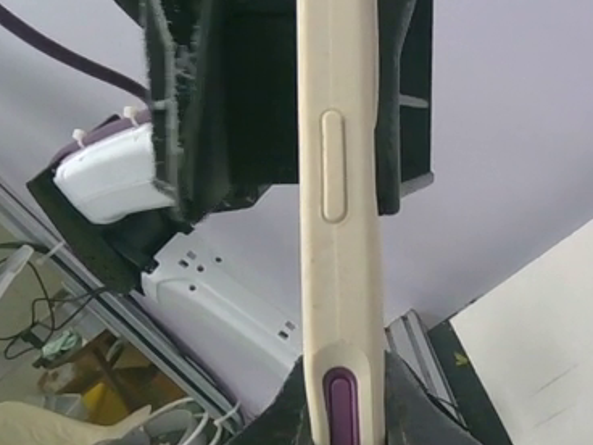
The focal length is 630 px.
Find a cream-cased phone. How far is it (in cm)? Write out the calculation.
Location: (337, 21)
Endpoints: (301, 282), (380, 281)
Span in the image = sqrt((380 - 301)^2 + (282 - 281)^2) = 79 px
Real span: about 1.2 cm
Distance from the camera = focal length * real span / span in the image = 630 * 1.2 / 79 = 9.6 cm
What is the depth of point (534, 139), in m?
0.788
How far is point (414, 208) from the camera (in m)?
0.815
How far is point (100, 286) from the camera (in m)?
0.791
